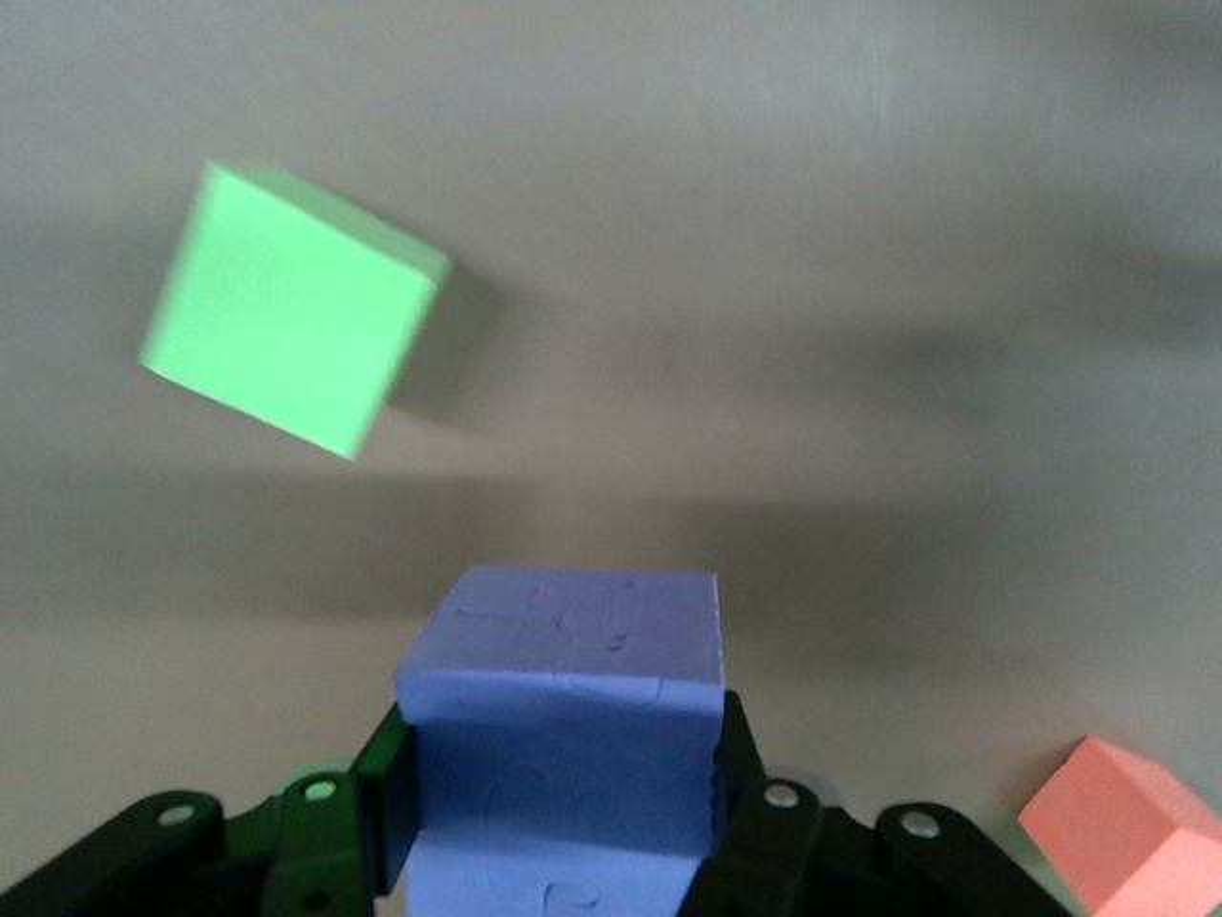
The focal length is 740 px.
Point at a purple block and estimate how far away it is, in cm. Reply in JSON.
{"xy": [562, 692], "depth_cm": 13.3}
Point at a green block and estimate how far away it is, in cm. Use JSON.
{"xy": [298, 297], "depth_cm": 19.9}
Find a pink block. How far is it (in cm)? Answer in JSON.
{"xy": [1121, 830], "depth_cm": 34.9}
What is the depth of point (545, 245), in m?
0.261
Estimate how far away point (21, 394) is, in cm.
25.6
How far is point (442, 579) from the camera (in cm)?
30.3
